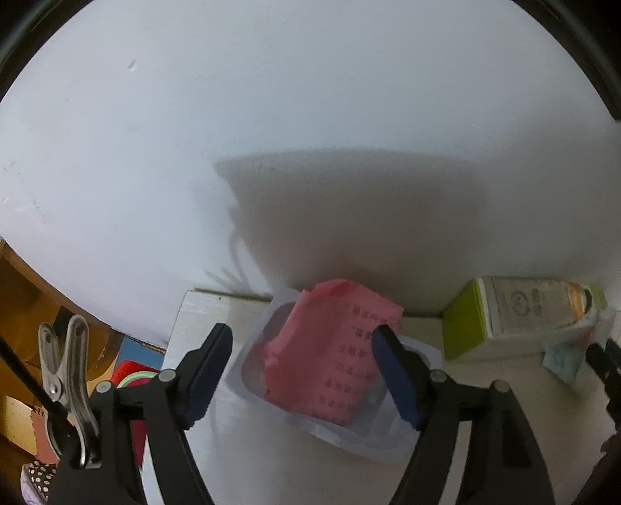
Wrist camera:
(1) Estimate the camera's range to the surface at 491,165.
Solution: 6.8 cm.
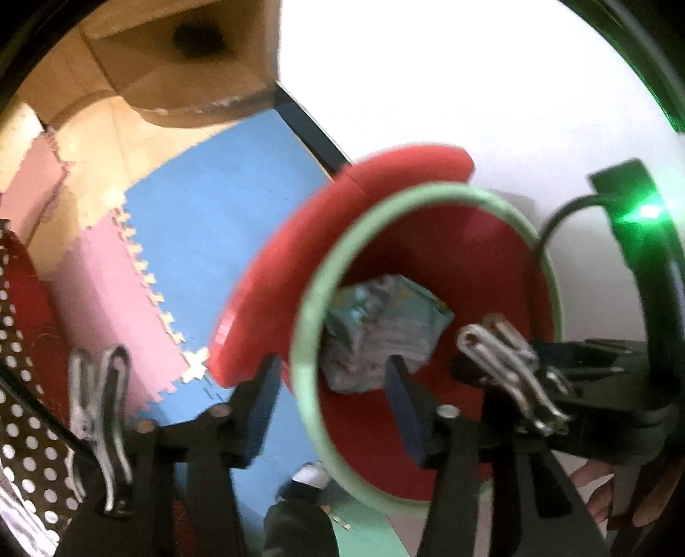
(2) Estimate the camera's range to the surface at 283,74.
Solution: 43.8 cm.
